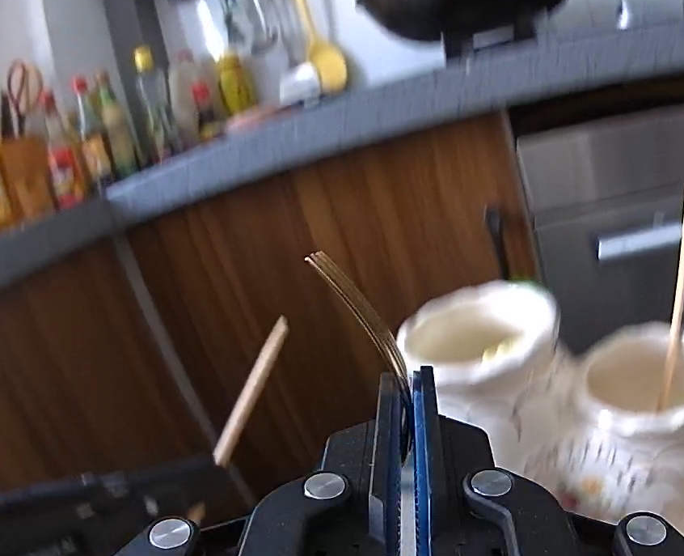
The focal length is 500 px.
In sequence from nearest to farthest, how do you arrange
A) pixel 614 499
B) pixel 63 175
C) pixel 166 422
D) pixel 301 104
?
1. pixel 614 499
2. pixel 166 422
3. pixel 63 175
4. pixel 301 104

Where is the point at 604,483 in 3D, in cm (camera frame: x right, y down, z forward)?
(12.1, 9.9, 19.8)

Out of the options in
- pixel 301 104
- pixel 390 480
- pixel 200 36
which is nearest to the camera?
pixel 390 480

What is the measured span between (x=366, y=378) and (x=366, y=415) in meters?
0.056

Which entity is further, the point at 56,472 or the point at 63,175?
the point at 63,175

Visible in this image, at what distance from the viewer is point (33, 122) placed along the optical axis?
86.9 cm

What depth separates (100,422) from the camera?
19.99 inches

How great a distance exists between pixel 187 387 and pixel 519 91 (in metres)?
0.544

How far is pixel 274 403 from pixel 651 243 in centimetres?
47.3

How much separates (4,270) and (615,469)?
1.694 feet

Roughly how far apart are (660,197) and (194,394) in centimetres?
61.6

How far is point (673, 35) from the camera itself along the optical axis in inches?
12.57

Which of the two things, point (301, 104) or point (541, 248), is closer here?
point (541, 248)

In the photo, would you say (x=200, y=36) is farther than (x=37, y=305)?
Yes

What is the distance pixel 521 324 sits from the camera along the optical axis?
248mm

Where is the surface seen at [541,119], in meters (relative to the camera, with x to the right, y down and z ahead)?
(0.187, -0.152, 0.431)

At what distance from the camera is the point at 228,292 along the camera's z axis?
1.887 ft

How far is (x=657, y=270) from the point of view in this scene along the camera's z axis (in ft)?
1.395

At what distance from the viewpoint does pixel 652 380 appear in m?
0.223

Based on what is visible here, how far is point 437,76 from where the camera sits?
0.398 metres

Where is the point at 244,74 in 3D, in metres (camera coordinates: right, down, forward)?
(-0.220, -0.434, 1.004)

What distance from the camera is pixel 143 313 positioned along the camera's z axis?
610 mm

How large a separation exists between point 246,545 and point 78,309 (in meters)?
0.534
